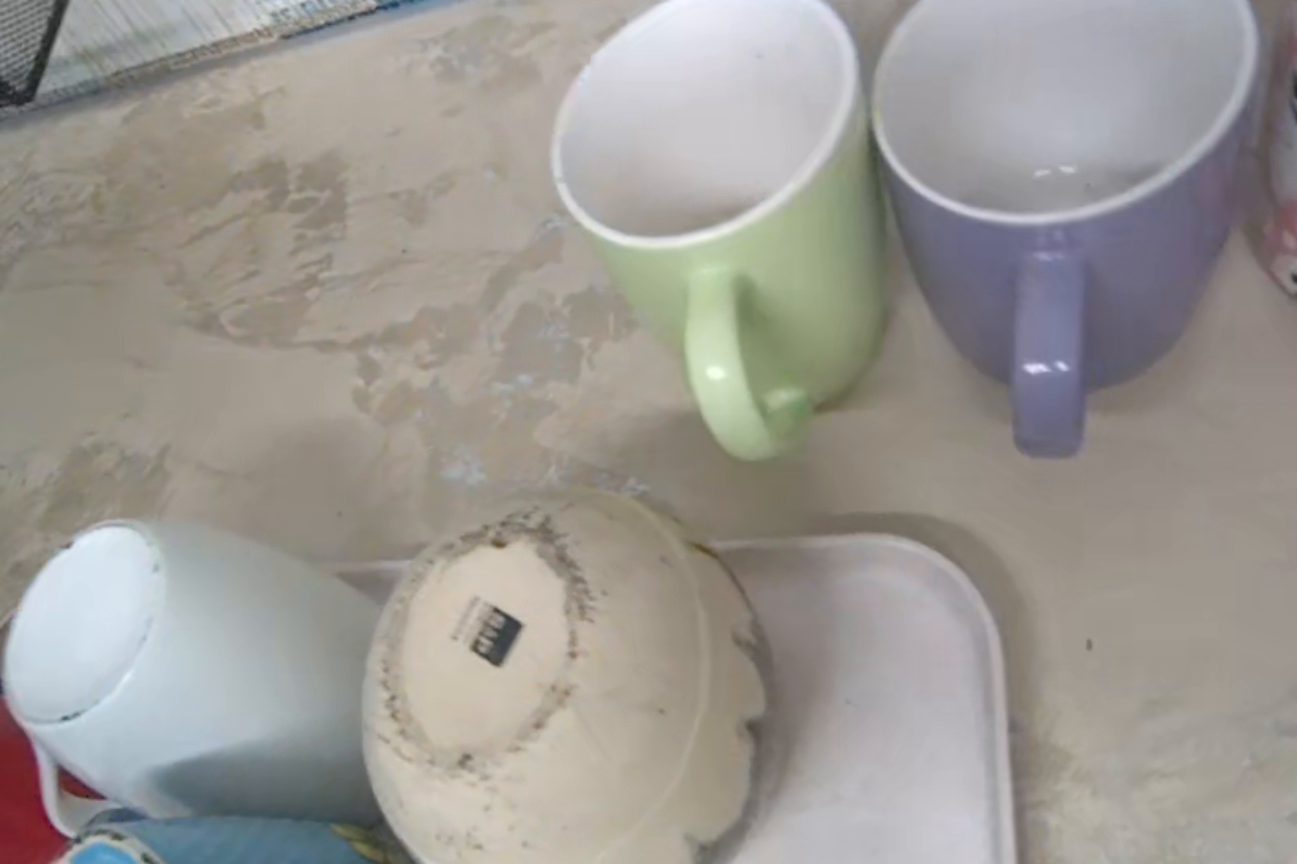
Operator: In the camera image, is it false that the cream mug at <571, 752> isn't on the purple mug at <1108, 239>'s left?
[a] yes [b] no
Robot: a
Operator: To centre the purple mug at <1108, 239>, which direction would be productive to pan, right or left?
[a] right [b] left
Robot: a
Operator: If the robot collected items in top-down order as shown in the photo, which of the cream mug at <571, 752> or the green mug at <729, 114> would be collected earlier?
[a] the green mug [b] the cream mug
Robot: a
